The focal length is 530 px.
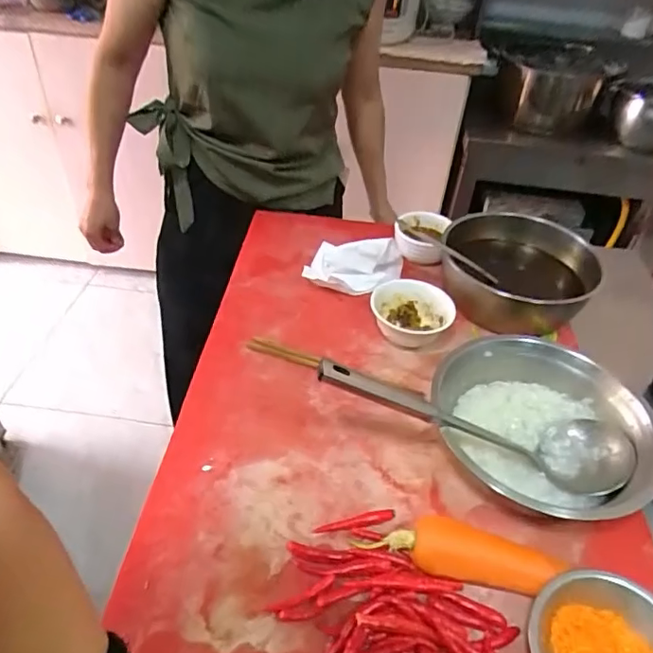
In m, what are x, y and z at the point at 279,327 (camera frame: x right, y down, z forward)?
(-0.064, 0.002, 0.721)

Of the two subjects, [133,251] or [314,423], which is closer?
[314,423]

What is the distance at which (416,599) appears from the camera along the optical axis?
1.524 feet

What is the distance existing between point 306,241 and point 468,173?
0.977 metres

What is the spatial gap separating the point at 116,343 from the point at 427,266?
4.910ft

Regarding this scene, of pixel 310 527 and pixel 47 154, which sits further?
pixel 47 154

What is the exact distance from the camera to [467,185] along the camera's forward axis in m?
1.726

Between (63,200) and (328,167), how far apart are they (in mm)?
1235

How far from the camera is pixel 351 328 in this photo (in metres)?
0.715

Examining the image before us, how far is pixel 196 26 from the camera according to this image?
735 millimetres

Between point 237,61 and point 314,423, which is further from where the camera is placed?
point 237,61

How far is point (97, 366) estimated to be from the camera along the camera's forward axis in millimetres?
2016

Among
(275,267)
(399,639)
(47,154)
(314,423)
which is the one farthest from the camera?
(47,154)

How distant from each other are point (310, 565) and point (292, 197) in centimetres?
64.6

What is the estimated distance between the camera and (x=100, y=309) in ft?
6.562

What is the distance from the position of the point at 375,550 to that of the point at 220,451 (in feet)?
0.623

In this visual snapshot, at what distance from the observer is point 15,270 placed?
79.07 inches

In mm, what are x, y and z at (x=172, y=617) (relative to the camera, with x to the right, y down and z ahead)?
(-130, 246, 449)

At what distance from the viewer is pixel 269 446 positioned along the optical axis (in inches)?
22.79

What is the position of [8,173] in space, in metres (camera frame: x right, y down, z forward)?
(-1.057, -0.509, 1.764)

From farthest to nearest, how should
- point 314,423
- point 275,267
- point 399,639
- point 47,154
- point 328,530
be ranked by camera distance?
1. point 47,154
2. point 275,267
3. point 314,423
4. point 328,530
5. point 399,639

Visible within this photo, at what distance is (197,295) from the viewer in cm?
101.2

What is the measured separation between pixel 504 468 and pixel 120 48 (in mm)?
795
